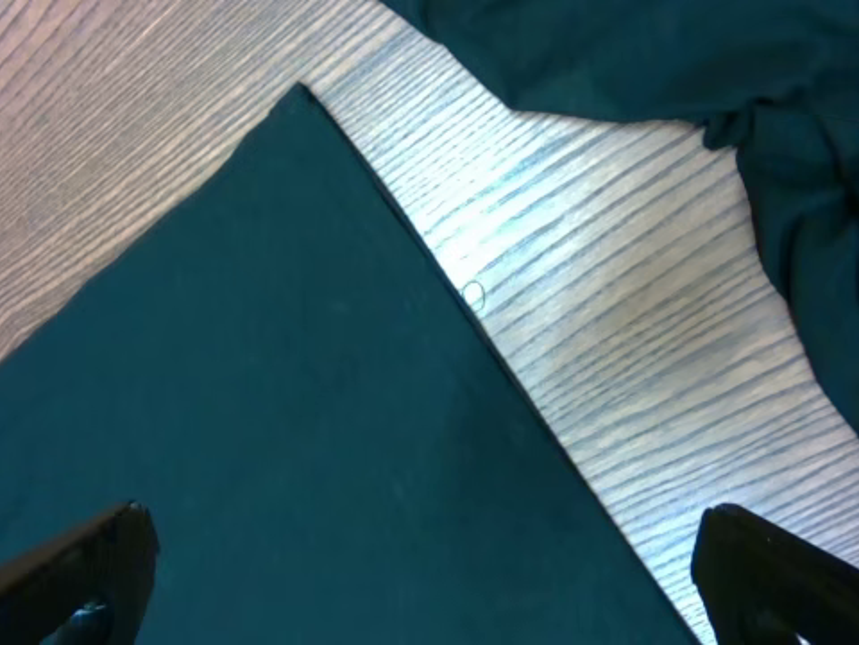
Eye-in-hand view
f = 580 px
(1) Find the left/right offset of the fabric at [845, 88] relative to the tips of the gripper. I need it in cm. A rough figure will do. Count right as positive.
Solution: +16
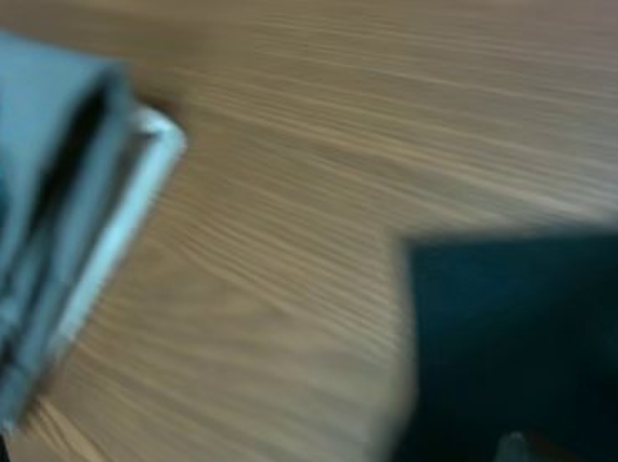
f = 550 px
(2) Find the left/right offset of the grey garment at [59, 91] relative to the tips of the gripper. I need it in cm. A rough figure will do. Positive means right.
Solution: -10
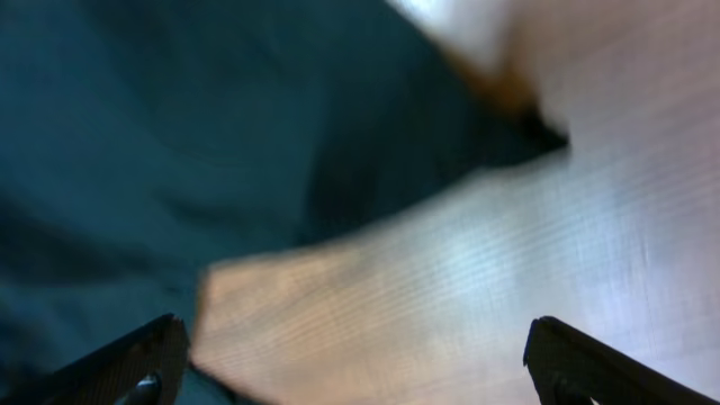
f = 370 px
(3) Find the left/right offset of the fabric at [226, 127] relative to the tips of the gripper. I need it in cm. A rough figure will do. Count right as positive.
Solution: -6
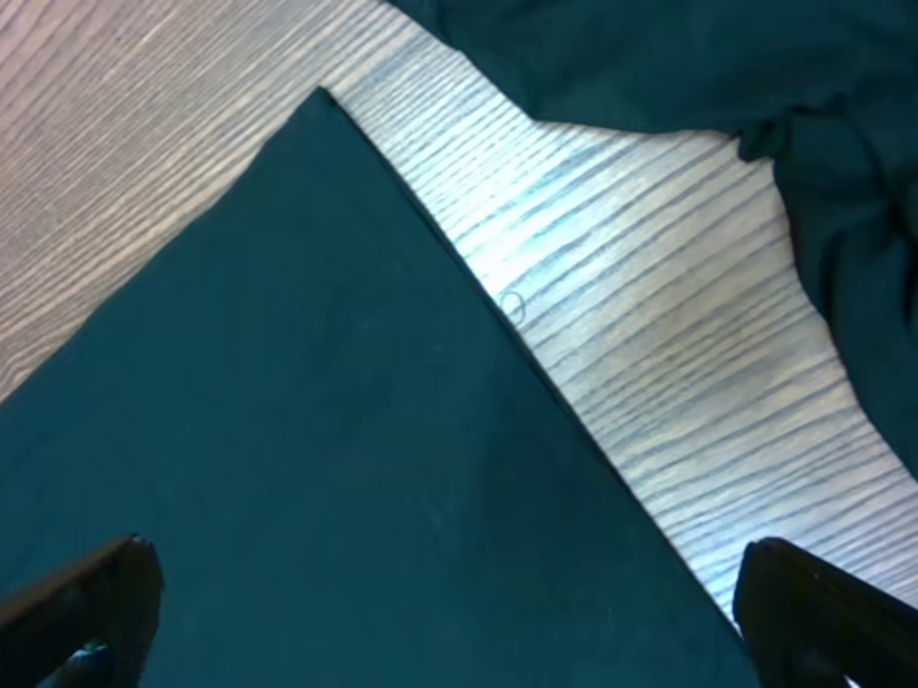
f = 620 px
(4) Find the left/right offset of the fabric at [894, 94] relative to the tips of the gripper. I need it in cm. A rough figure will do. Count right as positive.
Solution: +16
